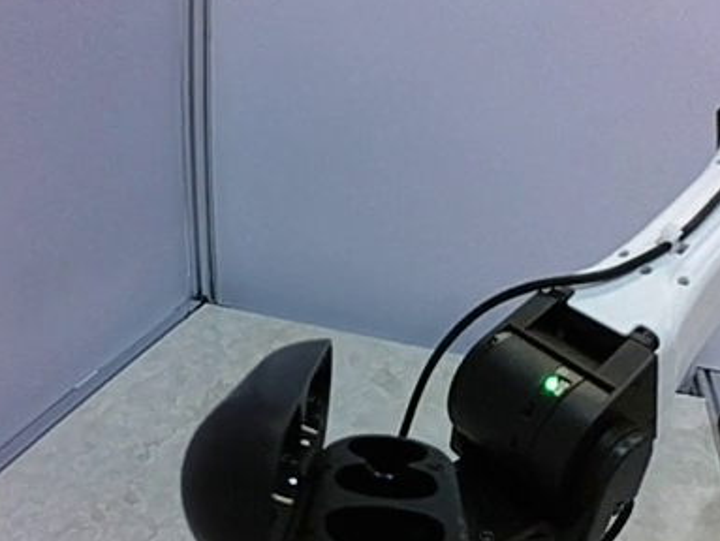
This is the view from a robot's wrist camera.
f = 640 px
* **the point at 237,143 depth:** 88.2 cm
* **Euclidean the point at 2,143–the point at 188,27:** 35.6 cm
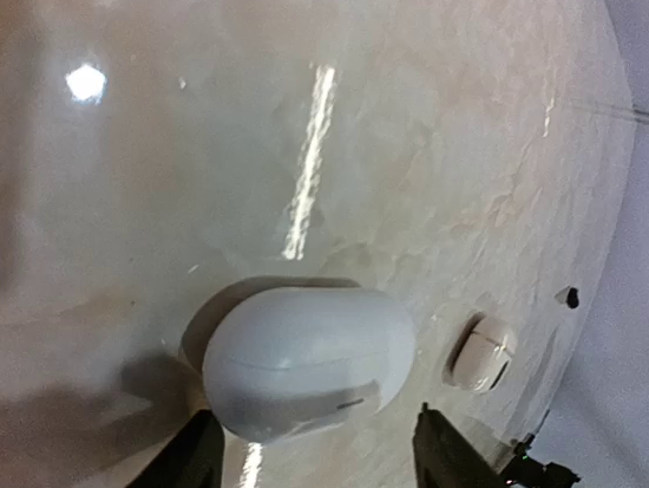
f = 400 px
* **the point at 438,158 depth:** 13.6 cm
* **Euclidean the point at 443,360–the point at 522,467:** 70.9 cm
